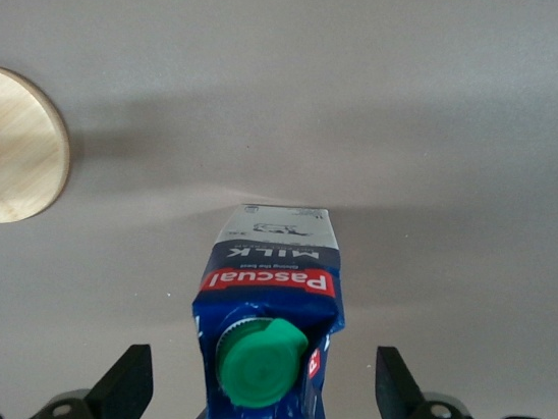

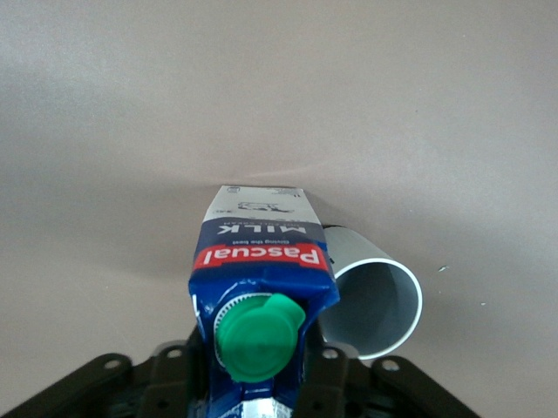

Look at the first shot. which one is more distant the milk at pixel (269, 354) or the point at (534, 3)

point at (534, 3)

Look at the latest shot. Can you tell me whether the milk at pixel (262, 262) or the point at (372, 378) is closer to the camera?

point at (372, 378)

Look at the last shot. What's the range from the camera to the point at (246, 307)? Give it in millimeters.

121

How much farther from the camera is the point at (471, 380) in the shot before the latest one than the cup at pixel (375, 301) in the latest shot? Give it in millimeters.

87

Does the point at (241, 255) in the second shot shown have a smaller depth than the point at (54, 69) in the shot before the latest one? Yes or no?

yes

